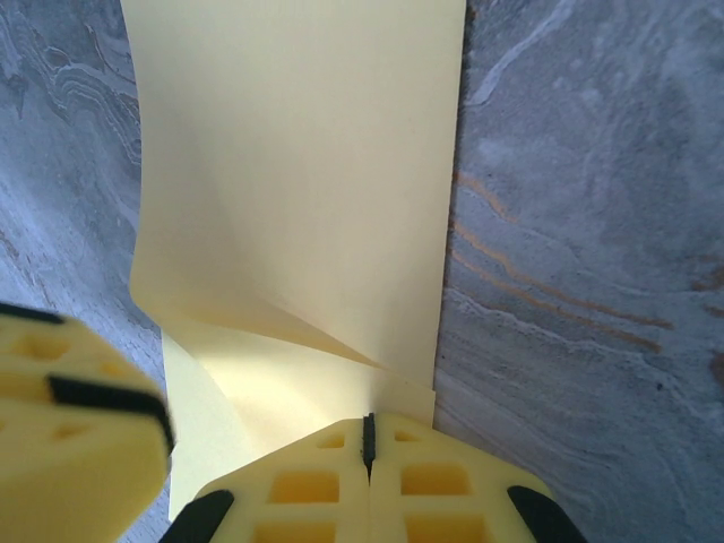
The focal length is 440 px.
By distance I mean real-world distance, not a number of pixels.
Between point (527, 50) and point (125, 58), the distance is 11 cm.
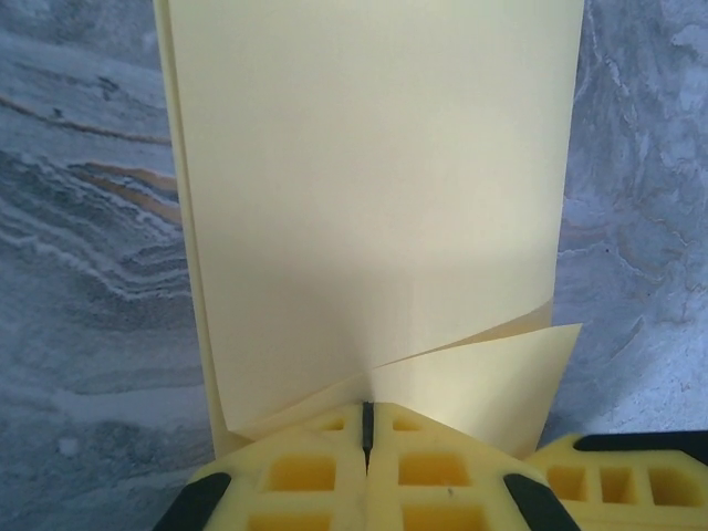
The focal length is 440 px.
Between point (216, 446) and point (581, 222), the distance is 11 cm.
